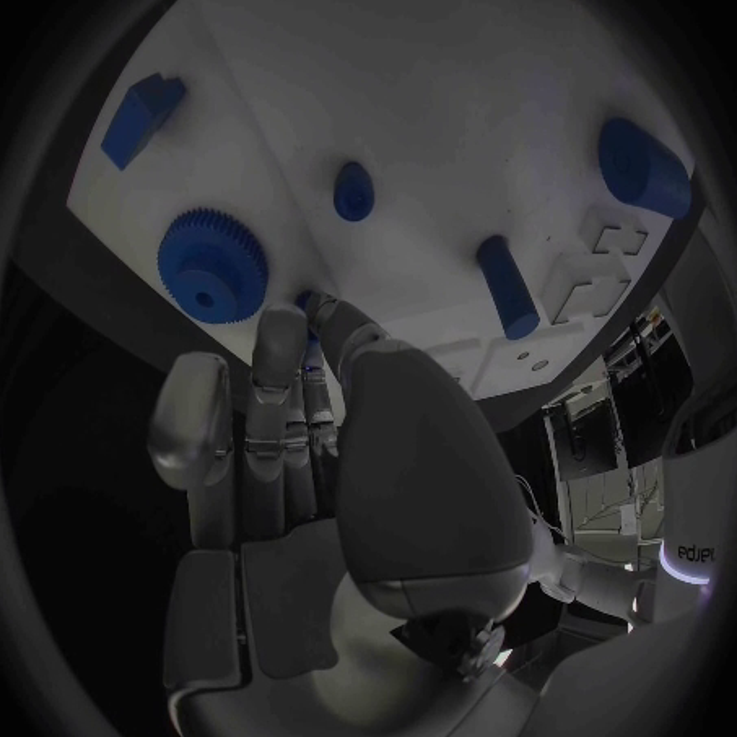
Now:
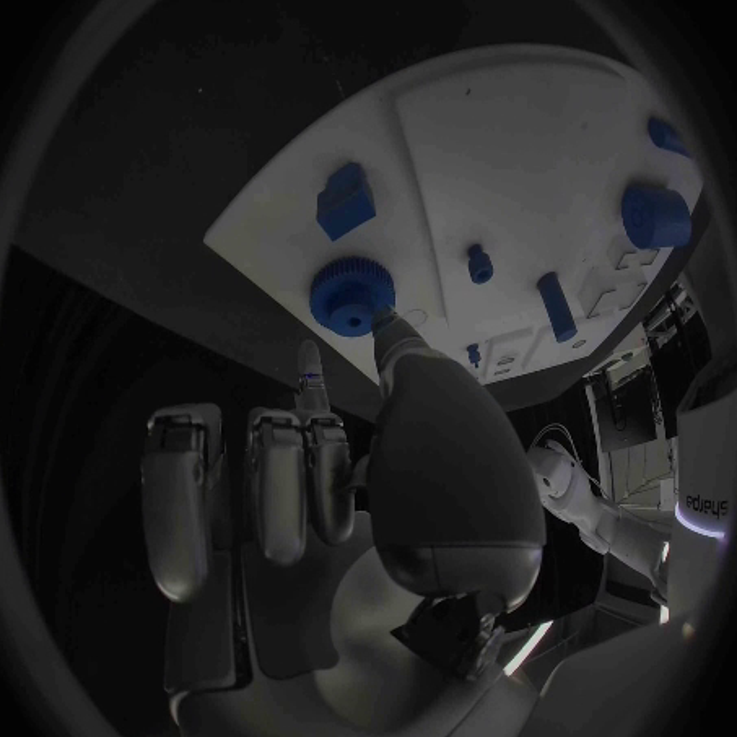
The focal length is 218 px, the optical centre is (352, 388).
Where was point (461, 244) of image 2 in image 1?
[318, 161]
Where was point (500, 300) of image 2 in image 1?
[420, 277]
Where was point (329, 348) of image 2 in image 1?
[219, 344]
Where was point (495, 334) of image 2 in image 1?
[430, 344]
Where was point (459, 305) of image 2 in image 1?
[355, 280]
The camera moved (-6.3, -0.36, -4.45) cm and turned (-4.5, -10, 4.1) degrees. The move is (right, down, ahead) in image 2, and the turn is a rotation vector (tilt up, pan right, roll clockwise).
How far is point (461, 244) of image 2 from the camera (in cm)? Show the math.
In image 1: (318, 161)
Lens distortion: too large to triangulate
Depth ≈ 10.0 cm
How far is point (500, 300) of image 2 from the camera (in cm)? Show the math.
In image 1: (420, 277)
Lens distortion: too large to triangulate
Depth ≈ 13.9 cm
